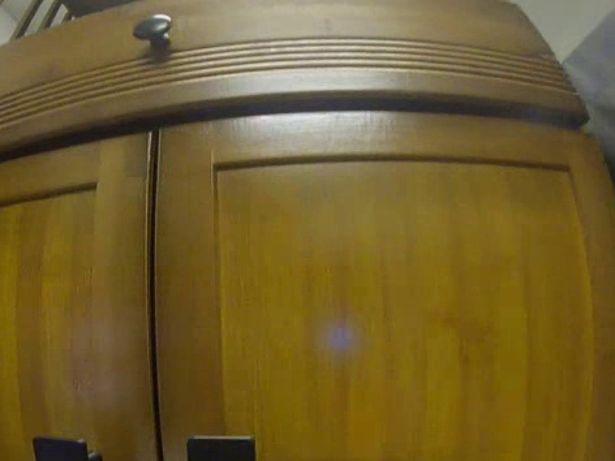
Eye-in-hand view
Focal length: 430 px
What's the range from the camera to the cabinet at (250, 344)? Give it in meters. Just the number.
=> 0.191
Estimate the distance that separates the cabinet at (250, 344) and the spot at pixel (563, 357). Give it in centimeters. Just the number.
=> 17.0
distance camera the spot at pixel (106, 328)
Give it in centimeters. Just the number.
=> 19.2
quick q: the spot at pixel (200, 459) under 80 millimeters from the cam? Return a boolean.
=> false
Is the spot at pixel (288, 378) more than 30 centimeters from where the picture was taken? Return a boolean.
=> false
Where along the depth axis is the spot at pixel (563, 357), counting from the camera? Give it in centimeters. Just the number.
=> 19.0
